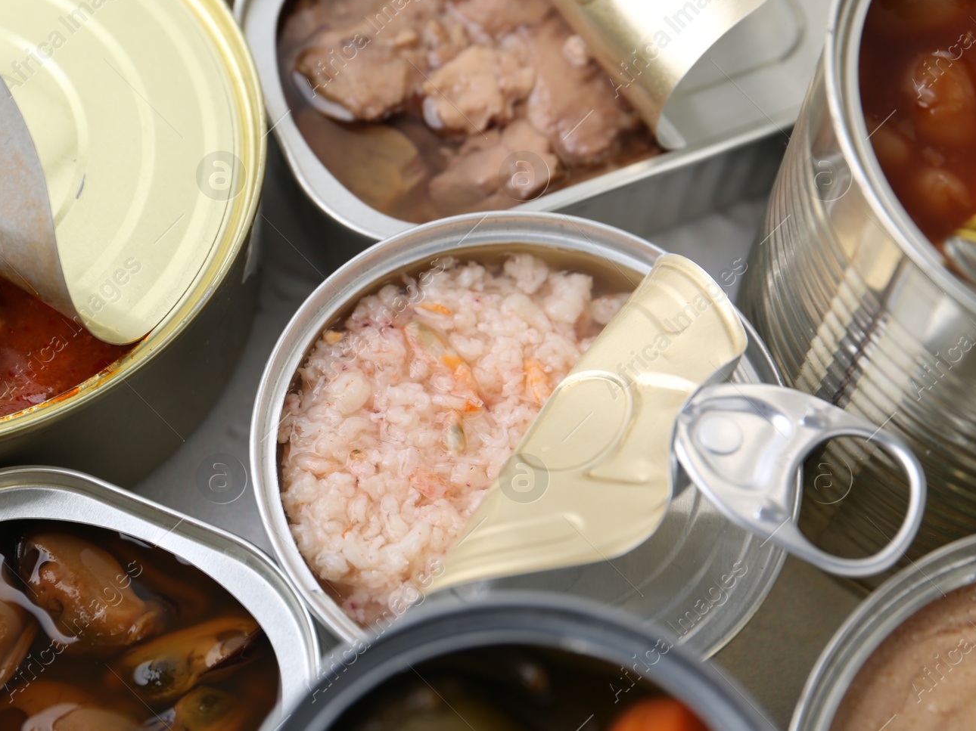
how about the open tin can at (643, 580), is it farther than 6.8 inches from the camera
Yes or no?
Yes.
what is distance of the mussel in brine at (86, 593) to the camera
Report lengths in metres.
Around 0.25 metres.
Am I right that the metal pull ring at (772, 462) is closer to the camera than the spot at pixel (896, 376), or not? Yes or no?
Yes.
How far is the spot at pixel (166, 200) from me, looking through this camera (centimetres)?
Around 27 centimetres.
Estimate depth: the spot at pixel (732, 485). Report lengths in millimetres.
Around 198 millimetres.
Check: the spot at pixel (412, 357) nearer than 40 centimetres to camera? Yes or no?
Yes.
